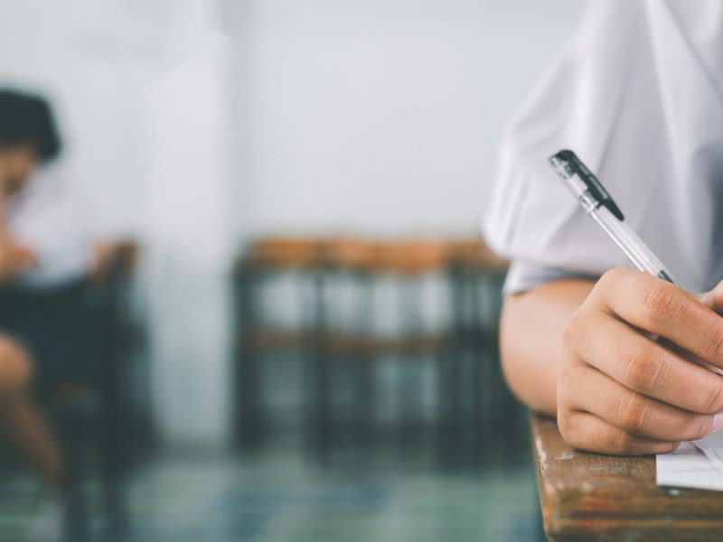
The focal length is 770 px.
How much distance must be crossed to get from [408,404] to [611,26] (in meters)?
3.40

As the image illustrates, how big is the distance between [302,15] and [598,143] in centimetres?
361

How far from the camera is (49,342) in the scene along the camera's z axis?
2.09m

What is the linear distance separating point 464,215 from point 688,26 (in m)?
3.39

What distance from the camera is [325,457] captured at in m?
3.34

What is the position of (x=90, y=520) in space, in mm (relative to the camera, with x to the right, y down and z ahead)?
(-917, 846, 2621)

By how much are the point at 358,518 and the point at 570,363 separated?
2.30 metres

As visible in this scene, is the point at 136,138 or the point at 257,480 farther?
the point at 136,138

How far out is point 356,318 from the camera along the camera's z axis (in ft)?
13.0

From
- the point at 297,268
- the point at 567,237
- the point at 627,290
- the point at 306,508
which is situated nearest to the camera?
the point at 627,290

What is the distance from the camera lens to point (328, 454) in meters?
3.40

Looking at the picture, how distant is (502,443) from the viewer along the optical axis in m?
3.47

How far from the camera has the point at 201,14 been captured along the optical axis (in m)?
3.62

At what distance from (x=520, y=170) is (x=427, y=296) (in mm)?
3382

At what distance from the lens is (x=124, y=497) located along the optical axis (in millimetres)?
2865

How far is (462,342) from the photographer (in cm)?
340

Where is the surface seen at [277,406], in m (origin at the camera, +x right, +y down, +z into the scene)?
(-0.43, 0.69, 3.95)

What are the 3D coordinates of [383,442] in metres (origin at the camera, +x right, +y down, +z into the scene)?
(0.10, 0.81, 3.64)

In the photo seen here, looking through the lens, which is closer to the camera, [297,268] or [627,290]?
[627,290]

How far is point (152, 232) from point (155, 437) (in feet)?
3.17

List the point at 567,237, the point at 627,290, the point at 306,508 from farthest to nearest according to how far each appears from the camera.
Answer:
the point at 306,508
the point at 567,237
the point at 627,290

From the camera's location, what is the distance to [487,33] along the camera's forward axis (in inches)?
156

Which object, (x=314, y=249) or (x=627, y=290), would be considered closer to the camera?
(x=627, y=290)
